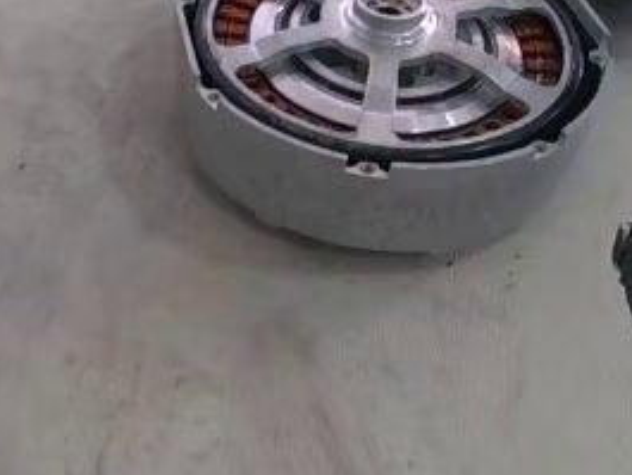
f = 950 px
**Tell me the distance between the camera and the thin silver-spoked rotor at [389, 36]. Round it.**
20 cm

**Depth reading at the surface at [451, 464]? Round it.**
16 cm

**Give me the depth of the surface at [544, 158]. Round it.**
18 cm

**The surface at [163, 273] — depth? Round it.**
18 cm

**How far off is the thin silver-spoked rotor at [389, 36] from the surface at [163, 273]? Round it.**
7 cm

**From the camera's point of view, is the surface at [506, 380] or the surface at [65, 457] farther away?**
The surface at [506, 380]

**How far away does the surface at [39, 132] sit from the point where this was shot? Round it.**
20 cm

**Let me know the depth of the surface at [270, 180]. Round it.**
18 cm

